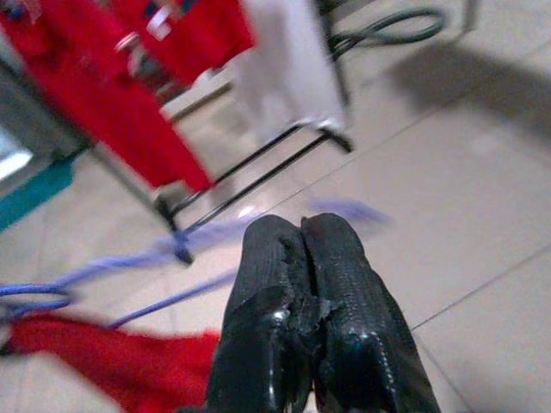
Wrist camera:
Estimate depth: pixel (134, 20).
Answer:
864 millimeters
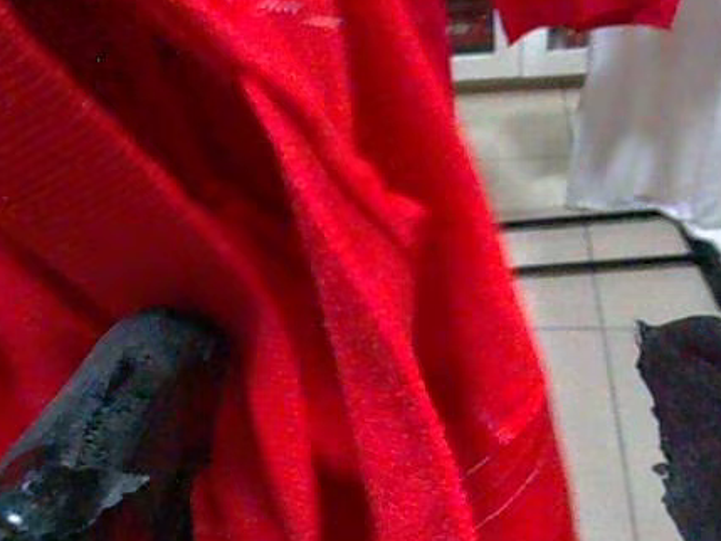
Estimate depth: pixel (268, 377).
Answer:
94 millimeters
